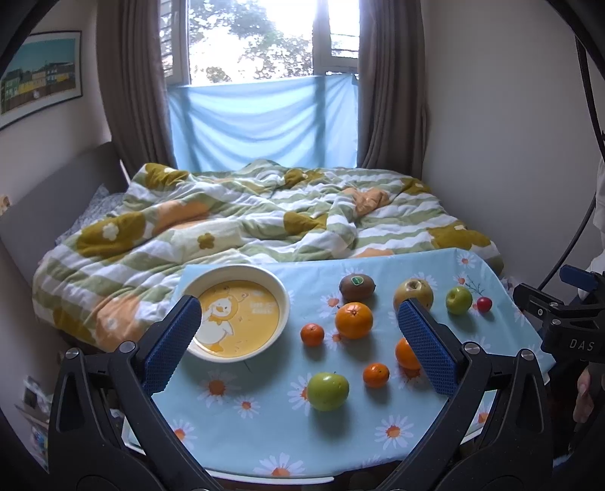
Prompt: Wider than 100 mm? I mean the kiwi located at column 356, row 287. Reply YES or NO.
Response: NO

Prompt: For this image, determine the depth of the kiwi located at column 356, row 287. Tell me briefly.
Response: About 384 mm from the camera.

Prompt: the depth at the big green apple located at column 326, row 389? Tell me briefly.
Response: 227 mm or so.

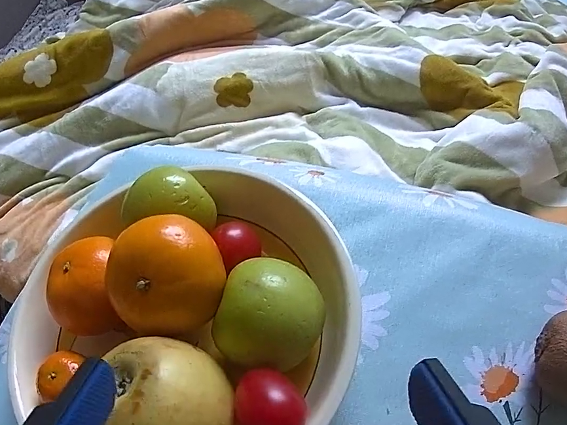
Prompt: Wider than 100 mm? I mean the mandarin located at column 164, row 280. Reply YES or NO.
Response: NO

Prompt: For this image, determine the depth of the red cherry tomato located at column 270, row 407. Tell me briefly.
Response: About 147 mm from the camera.

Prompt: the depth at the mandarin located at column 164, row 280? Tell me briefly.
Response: 168 mm or so.

